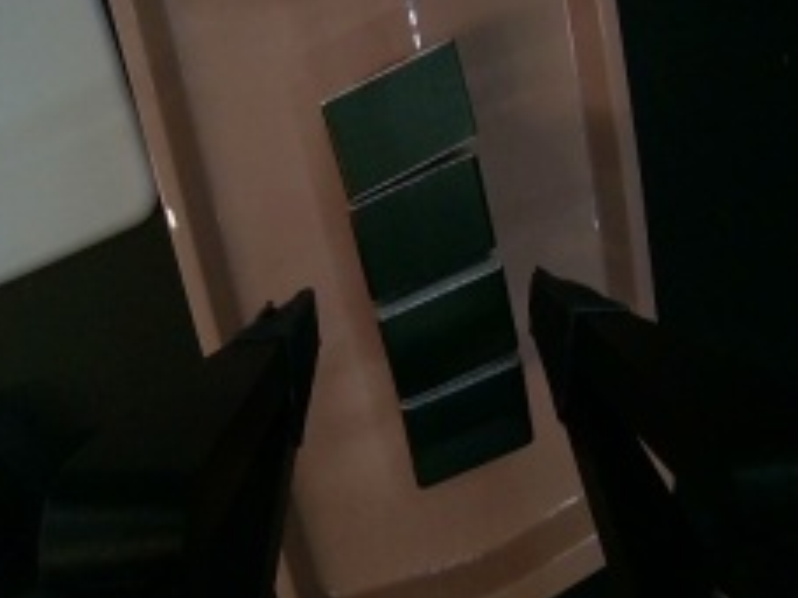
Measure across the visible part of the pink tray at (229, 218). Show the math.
Actual size ≈ 16.0 cm
Opposite edges: (178, 254), (639, 188)
Apparent size = √((639 − 178)² + (254 − 188)²) = 466 px
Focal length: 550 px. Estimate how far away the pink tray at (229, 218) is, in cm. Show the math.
Depth = focal length × actual size / apparent size = 550 × 16.0 / 466 = 18.9 cm
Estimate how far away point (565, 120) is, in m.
0.196
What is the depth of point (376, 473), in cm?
20.5
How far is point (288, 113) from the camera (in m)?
0.182
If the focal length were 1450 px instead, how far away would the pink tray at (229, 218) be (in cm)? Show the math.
Depth = focal length × actual size / apparent size = 1450 × 16.0 / 466 = 49.8 cm
